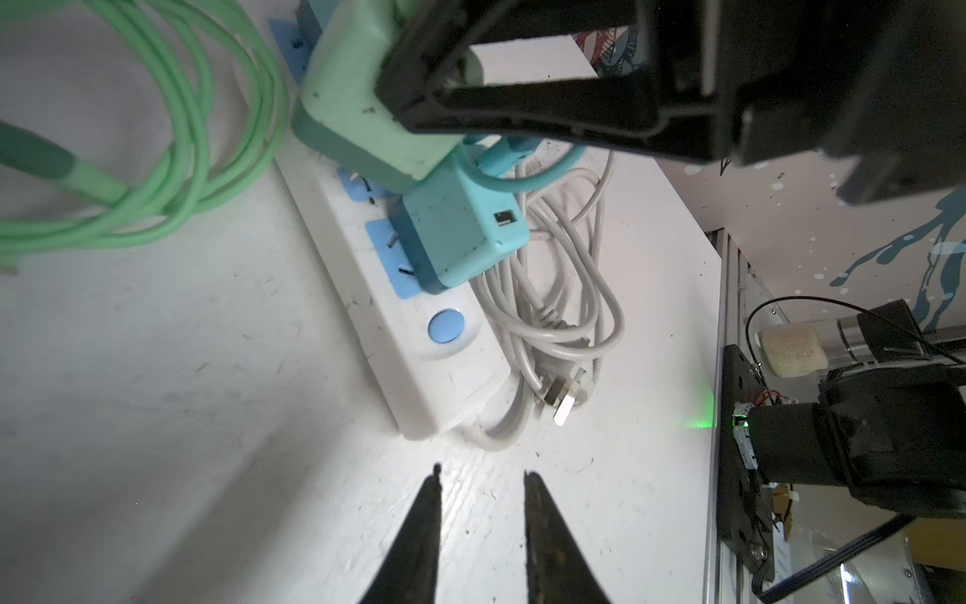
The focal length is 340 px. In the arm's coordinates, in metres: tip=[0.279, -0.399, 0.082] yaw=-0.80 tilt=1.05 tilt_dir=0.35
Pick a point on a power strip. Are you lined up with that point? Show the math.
Power strip: at (430, 347)
Going straight down, the gripper lands at: (392, 481)
Error right in the image: about -0.003 m
Error up in the image: about 0.046 m
Image right, in the arm's axes = (cos(yaw), sin(yaw)) = (cos(-0.80), sin(-0.80)) = (0.697, -0.717)
Image up, in the arm's axes = (-sin(yaw), cos(yaw)) = (0.717, 0.697)
Move = error right * image right + error up * image up = -0.003 * (0.697, -0.717) + 0.046 * (0.717, 0.697) = (0.031, 0.034) m
Target = tip + move = (0.279, -0.399) + (0.031, 0.034) = (0.310, -0.365) m
Length of the move = sqrt(0.031^2 + 0.034^2) = 0.046 m
Lined up (within 0.02 m)? 0.046 >= 0.02, so no
